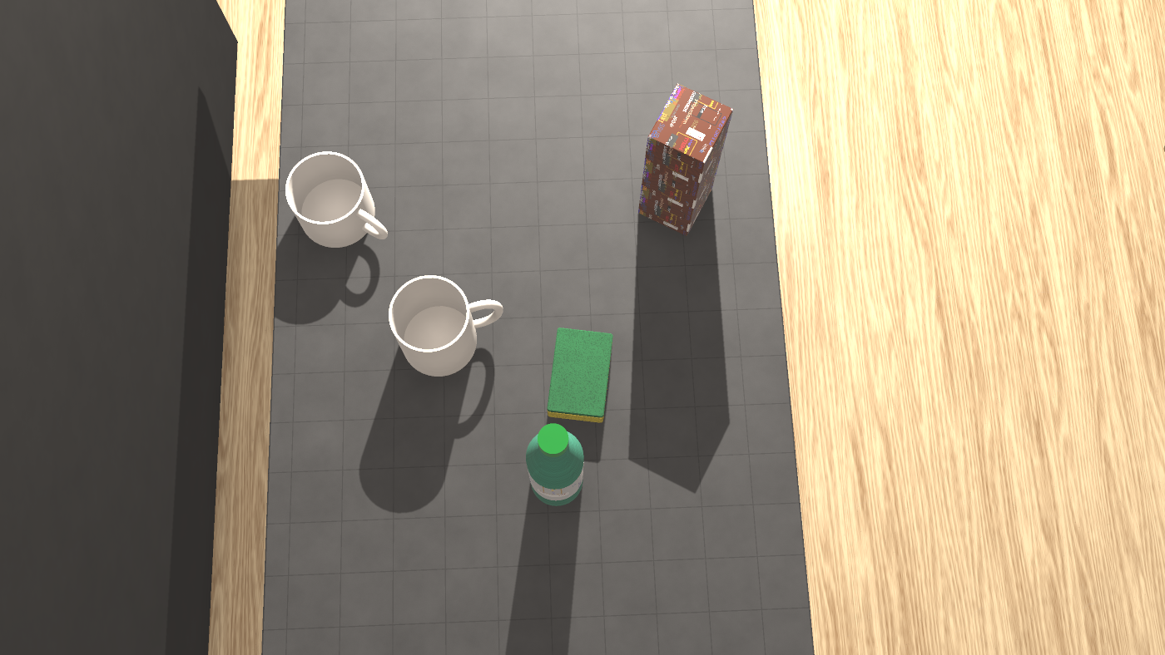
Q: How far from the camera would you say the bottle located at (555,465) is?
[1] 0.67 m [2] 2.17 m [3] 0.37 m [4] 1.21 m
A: 4
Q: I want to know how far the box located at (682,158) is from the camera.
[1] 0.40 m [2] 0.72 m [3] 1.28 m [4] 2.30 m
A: 3
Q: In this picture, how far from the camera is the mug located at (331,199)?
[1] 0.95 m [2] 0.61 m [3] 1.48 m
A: 3
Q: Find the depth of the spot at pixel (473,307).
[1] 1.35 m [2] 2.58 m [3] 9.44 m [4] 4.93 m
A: 1
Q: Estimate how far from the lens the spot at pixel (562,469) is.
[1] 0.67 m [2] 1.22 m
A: 2
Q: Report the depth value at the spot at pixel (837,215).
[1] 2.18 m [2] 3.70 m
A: 1
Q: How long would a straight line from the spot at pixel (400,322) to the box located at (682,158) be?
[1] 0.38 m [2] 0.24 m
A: 1
